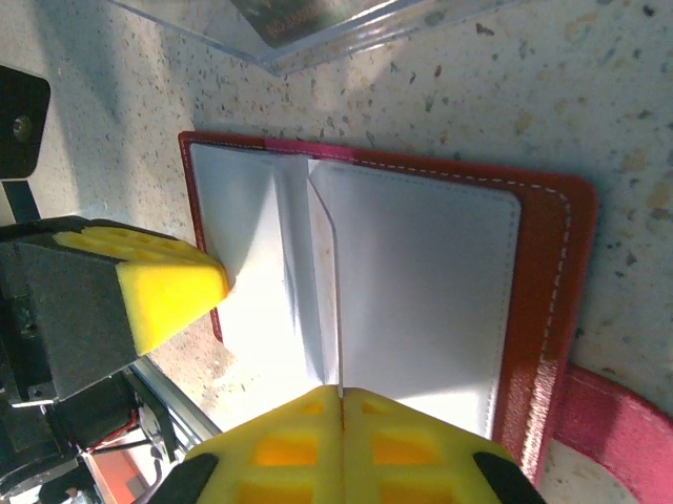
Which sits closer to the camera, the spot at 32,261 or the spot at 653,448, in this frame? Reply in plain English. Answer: It looks like the spot at 653,448 is nearer.
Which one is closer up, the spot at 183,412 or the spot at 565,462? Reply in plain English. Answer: The spot at 565,462, I think.
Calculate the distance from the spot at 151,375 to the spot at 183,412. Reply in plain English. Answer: Roughly 6.0 centimetres.
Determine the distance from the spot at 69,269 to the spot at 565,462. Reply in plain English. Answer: Best guess: 15.7 centimetres.
